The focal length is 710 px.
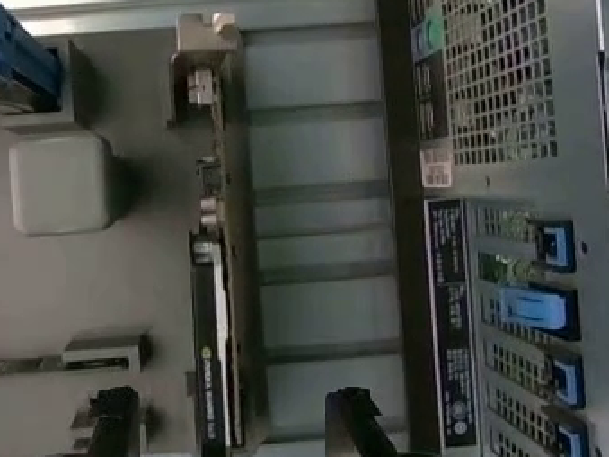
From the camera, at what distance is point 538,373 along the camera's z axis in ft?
0.97

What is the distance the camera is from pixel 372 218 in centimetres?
36.2

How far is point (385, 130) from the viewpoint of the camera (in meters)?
0.34

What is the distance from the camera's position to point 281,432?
0.36 m

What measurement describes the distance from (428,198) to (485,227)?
3.0 centimetres

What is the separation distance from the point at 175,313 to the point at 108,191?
6.06 inches

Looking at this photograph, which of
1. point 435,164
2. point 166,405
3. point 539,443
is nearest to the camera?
point 539,443

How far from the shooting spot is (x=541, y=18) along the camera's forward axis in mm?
223

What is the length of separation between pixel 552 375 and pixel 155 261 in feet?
0.61

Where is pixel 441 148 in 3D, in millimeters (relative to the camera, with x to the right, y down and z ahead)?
(59, -35, 318)

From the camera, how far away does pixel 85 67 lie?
322mm

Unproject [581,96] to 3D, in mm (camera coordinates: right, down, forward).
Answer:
(76, -37, 206)

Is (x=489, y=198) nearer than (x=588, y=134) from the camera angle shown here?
No

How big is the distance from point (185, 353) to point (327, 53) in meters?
0.17

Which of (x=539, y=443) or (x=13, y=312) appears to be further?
(x=13, y=312)

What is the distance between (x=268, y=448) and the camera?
0.36 m

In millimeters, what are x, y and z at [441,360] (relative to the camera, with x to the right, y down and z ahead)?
(64, 63, 353)

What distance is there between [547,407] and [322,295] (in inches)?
5.58

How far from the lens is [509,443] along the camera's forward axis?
32.9 centimetres

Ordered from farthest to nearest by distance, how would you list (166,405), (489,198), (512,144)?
(166,405) > (489,198) > (512,144)

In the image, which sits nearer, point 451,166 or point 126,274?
point 451,166

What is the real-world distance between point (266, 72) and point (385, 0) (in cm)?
6.6

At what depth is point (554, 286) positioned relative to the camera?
0.23m
